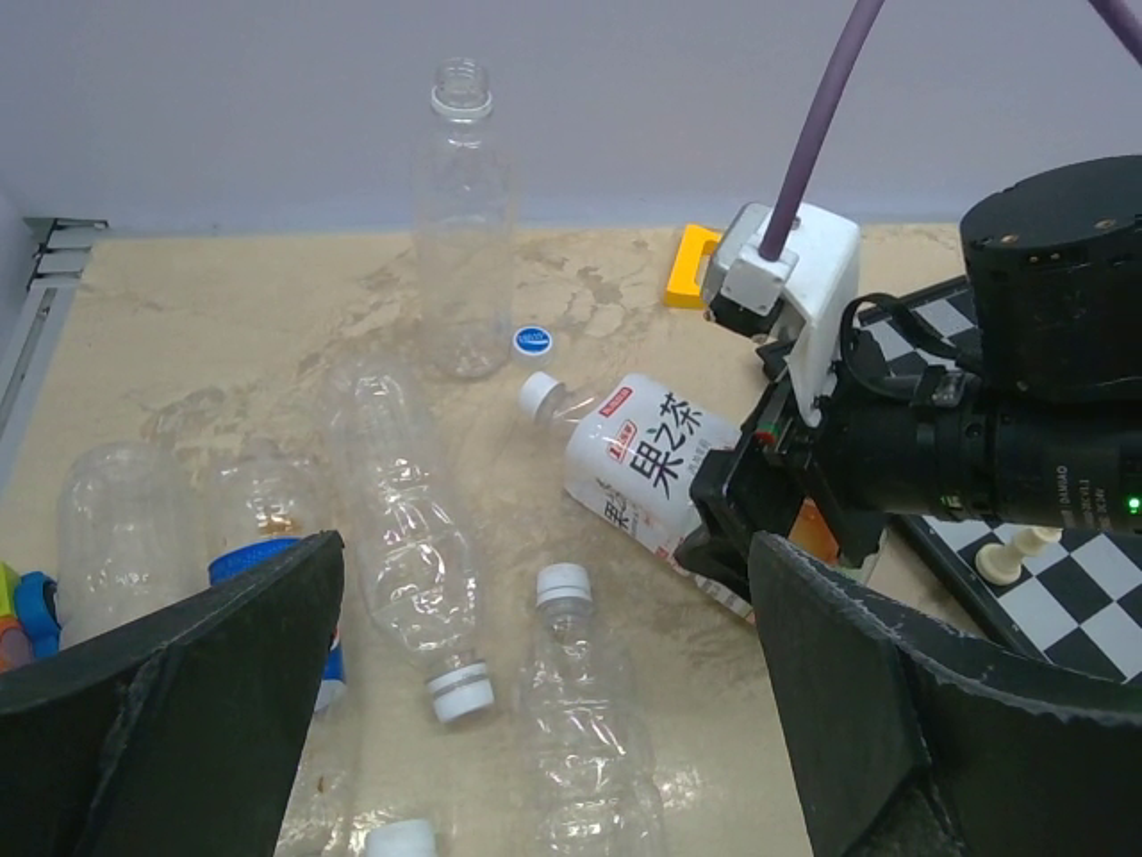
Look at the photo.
To slide the white bottle cap at (461, 691) away from the white pawn, which way do I push it, left or right, from the camera's view?
[A] left
[B] right
[A]
A scanner reads this picture one horizontal line at a time, beginning with the bottom line. Which of the white bottle cap at (461, 691) or the white pawn does it reach first?
[A] the white bottle cap
[B] the white pawn
[A]
Suppose the white bottle cap at (461, 691) is moved to where the white pawn now sits. Which way does it go in the image, right or left?
[A] left
[B] right
[B]
